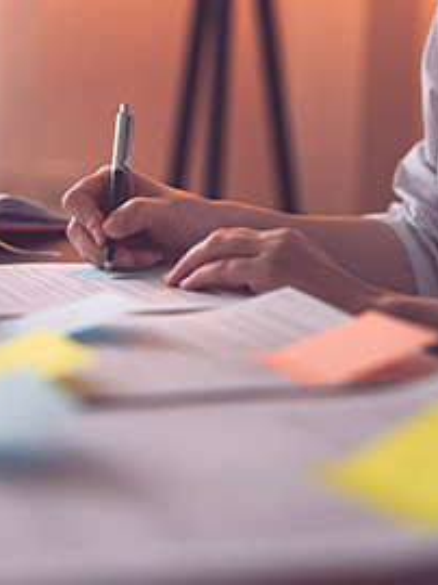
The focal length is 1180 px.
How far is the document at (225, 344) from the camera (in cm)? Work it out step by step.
Edge pixels: (89, 341), (349, 319)
True size: about 12.6 cm
Apparent size = sqrt((349 - 89)^2 + (341 - 319)^2) = 261 px
Depth = focal length * true size / apparent size = 1180 * 12.6 / 261 = 57.0 cm
